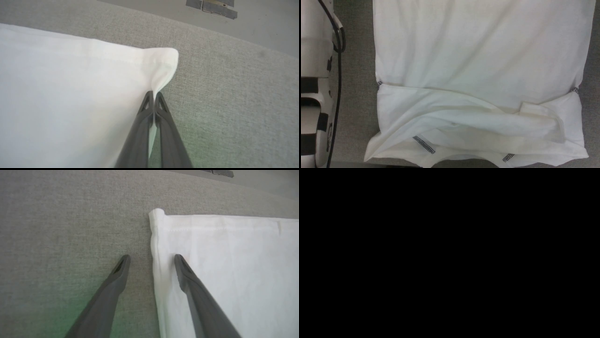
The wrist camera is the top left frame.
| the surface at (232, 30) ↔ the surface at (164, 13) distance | 31.1 cm |
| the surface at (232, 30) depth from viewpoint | 49.5 cm |
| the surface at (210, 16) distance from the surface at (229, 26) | 9.9 cm |
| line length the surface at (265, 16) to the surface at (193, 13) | 35.7 cm |
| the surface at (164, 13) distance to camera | 50.5 cm |
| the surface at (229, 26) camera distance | 49.8 cm |
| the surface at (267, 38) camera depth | 49.2 cm |
